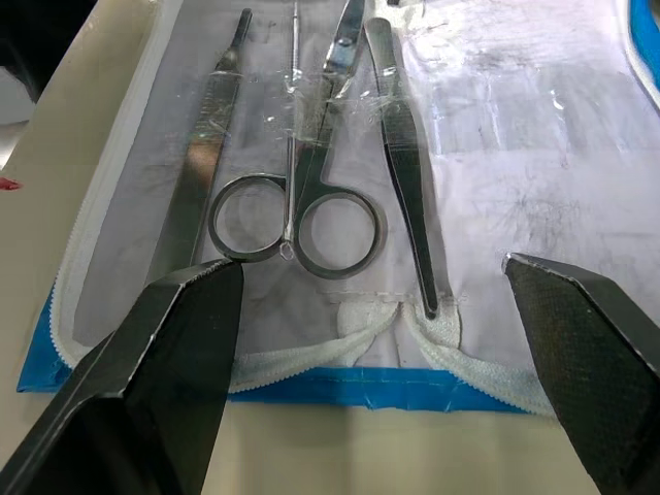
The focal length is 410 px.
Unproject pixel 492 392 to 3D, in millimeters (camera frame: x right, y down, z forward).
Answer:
(36, 33, 89)

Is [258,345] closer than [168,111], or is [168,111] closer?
[258,345]

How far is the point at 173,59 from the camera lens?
0.471ft

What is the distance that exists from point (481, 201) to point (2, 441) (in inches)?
5.42

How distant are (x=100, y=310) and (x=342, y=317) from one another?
0.203ft

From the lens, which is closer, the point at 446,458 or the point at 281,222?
the point at 446,458

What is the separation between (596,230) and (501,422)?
0.193ft

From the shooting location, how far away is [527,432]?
0.286 feet

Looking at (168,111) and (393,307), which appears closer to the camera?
(393,307)

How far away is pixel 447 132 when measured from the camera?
12.9cm

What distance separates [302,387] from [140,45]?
15.7 cm

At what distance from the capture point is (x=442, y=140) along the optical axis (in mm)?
127

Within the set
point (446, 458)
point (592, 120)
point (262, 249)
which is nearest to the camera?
point (446, 458)

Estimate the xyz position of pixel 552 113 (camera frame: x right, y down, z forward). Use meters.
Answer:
(0.073, -0.043, 0.131)

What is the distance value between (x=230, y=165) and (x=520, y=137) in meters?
0.092

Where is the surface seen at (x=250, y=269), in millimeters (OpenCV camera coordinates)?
(-21, 7, 107)

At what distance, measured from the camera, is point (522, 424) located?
0.288ft

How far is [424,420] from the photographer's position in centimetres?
9.0

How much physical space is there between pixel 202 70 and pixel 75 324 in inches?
3.76

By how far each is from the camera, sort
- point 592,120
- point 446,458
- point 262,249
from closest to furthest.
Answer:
point 446,458
point 262,249
point 592,120

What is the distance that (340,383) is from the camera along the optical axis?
92mm

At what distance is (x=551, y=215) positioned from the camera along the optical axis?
0.111 meters

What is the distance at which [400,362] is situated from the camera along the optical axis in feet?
0.311
